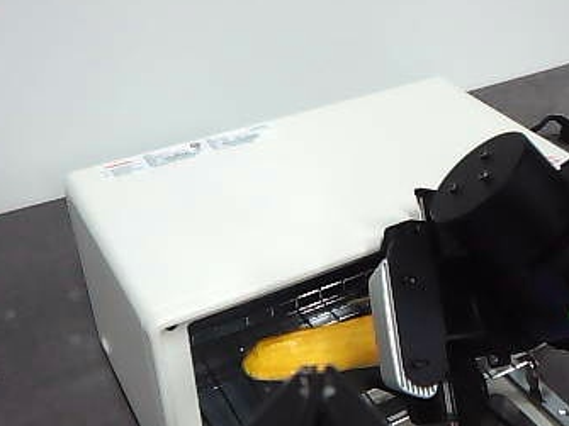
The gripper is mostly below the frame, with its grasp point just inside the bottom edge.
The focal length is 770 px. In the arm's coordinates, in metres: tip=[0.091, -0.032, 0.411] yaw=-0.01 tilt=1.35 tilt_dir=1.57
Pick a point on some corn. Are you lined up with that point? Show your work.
Corn: pixel (313, 343)
Spot straight below the gripper: below the image
Gap right in the image: about -0.009 m
Gap up in the image: about 0.274 m
Image right, in the arm's axes = (cos(yaw), sin(yaw)) = (cos(-0.01), sin(-0.01)) = (1.000, -0.010)
Image up, in the arm's axes = (-sin(yaw), cos(yaw)) = (0.010, 1.000)
Move = gap right * image right + gap up * image up = -0.009 * (1.000, -0.010) + 0.274 * (0.010, 1.000) = (-0.006, 0.274) m
New position = tip + move = (0.091, -0.032) + (-0.006, 0.274) = (0.085, 0.242) m
Distance to move = sqrt((-0.006)^2 + 0.274^2) = 0.274 m
Lined up (within 0.02 m)? 0.274 >= 0.02, so no
